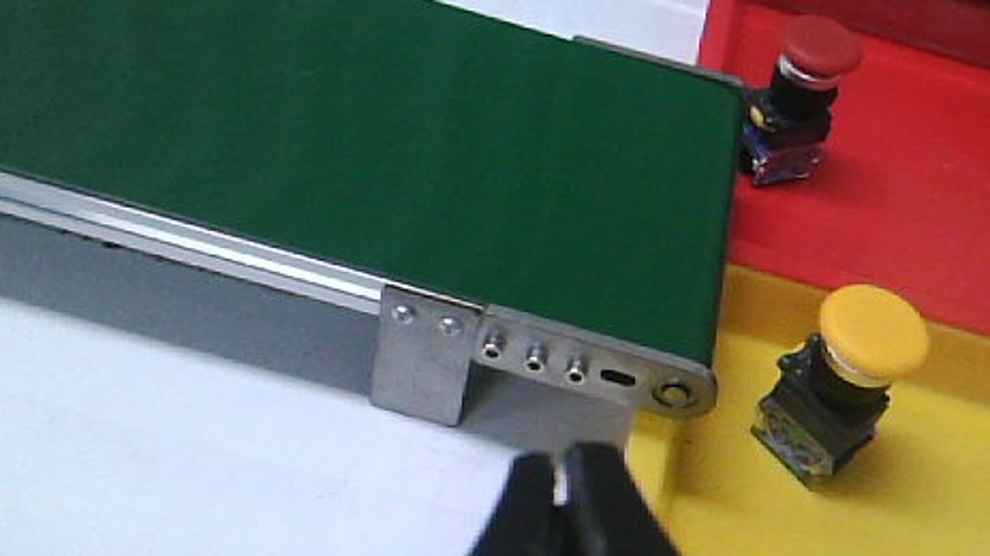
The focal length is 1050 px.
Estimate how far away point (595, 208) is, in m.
0.38
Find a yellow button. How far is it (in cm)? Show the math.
Position in the image: (873, 332)
Opposite edges: (822, 334), (926, 334)
Size in the image = 926 - 822 = 104 px
Real size ≈ 3.6 cm
Depth = focal length · real size / size in the image = 1050 · 3.6 / 104 = 36.3 cm
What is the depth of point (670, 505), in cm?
38.4
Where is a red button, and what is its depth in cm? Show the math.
Position in the image: (820, 45)
Opposite edges: (783, 34), (860, 60)
Size in the image = √((860 - 783)² + (60 - 34)²) = 81 px
Real size ≈ 3.5 cm
Depth = focal length · real size / size in the image = 1050 · 3.5 / 81 = 45.4 cm
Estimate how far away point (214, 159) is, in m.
0.36
